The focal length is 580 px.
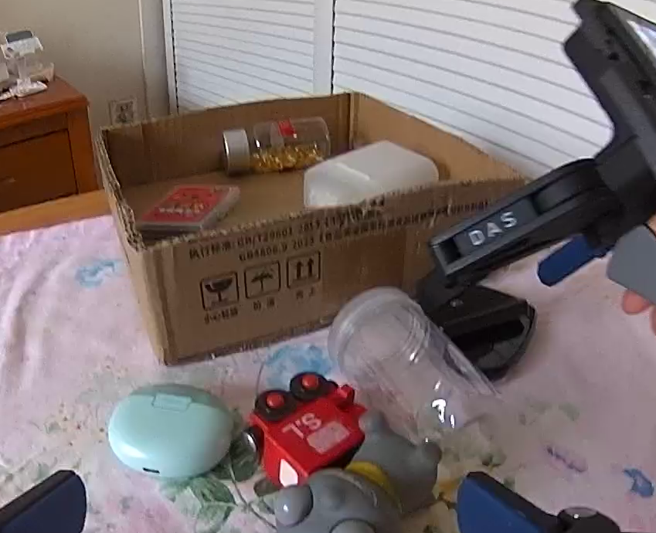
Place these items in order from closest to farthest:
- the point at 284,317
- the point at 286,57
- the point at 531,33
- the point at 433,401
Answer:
the point at 433,401 < the point at 284,317 < the point at 531,33 < the point at 286,57

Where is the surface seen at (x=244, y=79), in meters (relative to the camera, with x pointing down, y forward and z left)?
(-0.420, 1.231, 0.178)

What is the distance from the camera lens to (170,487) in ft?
0.793

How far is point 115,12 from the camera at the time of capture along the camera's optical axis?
1421 millimetres

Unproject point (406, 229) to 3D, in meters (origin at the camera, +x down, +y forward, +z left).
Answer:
(-0.022, 0.340, -0.046)

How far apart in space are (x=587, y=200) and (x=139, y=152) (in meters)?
0.388

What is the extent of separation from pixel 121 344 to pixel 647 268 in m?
0.290

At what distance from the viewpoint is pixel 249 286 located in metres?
0.309

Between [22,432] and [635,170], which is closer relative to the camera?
[635,170]

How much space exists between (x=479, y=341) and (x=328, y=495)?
16.2cm

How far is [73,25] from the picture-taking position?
4.464 ft

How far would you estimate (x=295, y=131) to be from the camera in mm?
509

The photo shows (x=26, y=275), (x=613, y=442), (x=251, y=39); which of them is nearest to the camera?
(x=613, y=442)

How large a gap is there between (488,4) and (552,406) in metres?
0.535

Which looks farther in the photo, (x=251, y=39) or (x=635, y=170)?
(x=251, y=39)

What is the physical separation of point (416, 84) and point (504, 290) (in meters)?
0.483

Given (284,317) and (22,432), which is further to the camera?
(284,317)

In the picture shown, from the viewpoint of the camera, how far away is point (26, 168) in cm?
108.2

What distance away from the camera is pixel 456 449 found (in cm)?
26.9

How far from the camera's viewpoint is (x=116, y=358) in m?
0.318

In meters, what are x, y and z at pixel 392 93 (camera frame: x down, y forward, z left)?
(-0.261, 0.834, -0.099)

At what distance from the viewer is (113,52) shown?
4.833 ft

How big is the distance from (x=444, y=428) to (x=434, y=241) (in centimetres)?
8.1
